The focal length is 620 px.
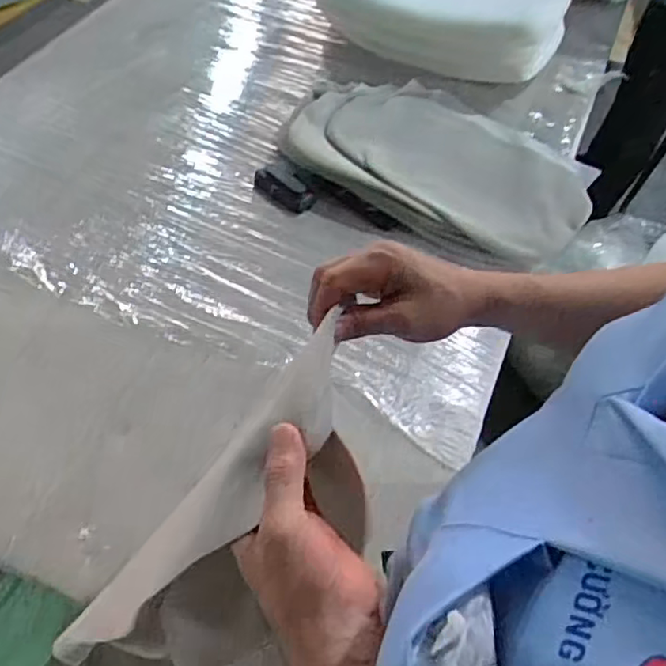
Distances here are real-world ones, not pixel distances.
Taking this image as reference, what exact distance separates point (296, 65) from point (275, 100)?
0.362ft

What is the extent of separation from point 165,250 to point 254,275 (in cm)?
13.7

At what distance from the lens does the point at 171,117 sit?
1109mm

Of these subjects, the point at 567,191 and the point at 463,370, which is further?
the point at 567,191

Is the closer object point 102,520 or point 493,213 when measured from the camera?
point 102,520

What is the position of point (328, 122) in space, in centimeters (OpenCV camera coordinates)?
(-0.7, -35.8, 104.8)

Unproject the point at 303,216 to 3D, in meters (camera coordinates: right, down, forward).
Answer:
(-0.046, -0.182, 0.964)

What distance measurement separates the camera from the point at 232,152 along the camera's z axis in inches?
41.44

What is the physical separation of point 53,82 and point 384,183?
0.638m

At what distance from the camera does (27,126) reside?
1036 millimetres

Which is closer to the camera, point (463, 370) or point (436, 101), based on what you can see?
point (463, 370)

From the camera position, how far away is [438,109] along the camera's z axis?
108.4 cm

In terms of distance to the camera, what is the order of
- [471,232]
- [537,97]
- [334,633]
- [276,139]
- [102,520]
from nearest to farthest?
1. [334,633]
2. [102,520]
3. [471,232]
4. [276,139]
5. [537,97]

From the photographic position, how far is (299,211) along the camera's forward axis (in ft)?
3.182

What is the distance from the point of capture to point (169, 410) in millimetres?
792

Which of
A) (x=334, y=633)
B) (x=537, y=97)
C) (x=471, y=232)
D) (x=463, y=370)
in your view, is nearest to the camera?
(x=334, y=633)

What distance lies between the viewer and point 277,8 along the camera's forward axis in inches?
52.21

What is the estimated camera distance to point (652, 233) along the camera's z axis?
149.9 centimetres

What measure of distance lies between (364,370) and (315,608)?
1.530 feet

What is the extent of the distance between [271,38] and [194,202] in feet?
1.690

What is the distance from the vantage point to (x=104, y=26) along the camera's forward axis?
3.957 feet

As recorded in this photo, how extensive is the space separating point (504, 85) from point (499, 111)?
2.43 inches

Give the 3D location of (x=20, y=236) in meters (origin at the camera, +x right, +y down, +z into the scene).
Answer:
(-0.454, -0.140, 0.894)
